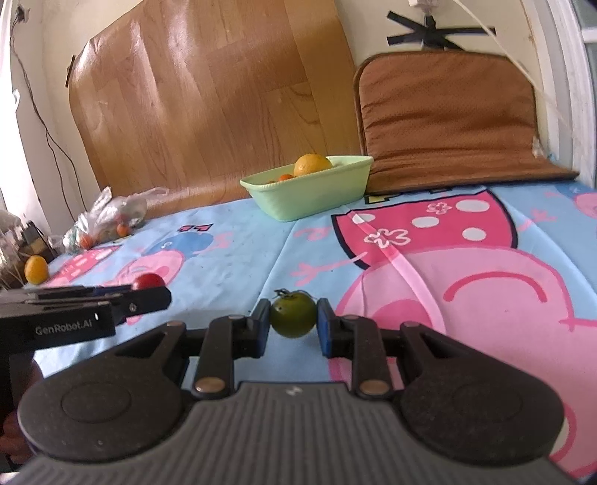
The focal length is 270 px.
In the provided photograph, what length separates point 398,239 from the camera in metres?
0.24

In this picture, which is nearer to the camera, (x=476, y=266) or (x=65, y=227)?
(x=476, y=266)

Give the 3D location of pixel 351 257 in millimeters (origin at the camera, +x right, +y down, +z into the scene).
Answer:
(52, 16, 237)

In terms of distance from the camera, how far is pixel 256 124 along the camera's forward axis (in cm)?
51.6

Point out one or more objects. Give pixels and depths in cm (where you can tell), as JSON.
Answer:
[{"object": "pale green bowl", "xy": [310, 198], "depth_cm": 34.4}, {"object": "small green tomato", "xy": [292, 314], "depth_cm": 13.1}, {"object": "yellow fruit", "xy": [36, 269]}, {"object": "red tomato", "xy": [148, 281], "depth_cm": 19.2}, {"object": "yellow-orange fruit", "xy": [312, 164]}, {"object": "clear plastic bag", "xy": [108, 218]}]

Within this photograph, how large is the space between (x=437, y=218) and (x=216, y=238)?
274 millimetres

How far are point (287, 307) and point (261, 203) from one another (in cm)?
26.5

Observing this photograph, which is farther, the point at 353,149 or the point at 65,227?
the point at 65,227

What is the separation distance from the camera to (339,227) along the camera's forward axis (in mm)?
301

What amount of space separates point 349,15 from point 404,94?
18.4 centimetres

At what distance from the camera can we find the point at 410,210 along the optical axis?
0.963 feet

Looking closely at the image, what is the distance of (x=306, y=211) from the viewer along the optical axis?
353 mm

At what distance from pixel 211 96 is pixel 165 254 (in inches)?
13.39

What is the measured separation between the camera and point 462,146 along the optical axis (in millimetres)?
420

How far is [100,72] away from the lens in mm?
503

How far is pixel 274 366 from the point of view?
153 mm

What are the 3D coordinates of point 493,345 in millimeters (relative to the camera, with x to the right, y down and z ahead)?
(112, 58, 115)

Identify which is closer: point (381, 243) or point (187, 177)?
point (381, 243)
